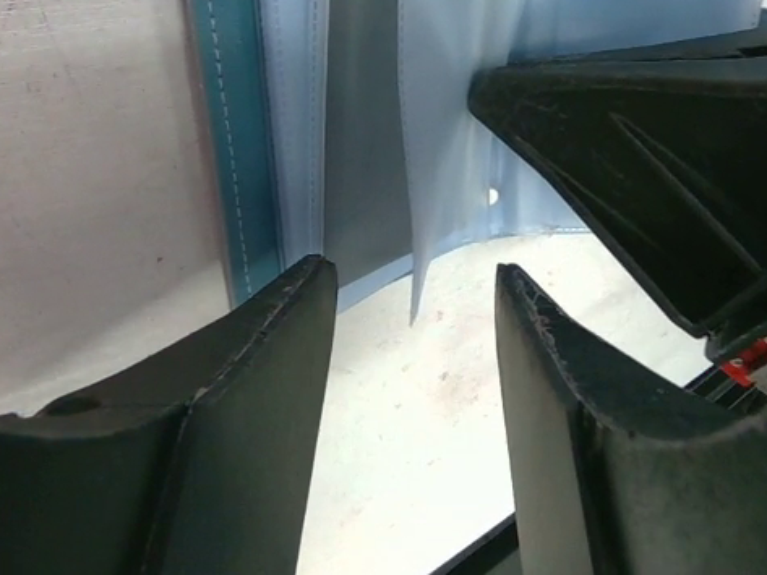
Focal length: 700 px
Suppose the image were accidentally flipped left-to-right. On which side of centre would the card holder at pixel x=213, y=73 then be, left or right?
right
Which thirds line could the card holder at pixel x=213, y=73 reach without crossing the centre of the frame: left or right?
left
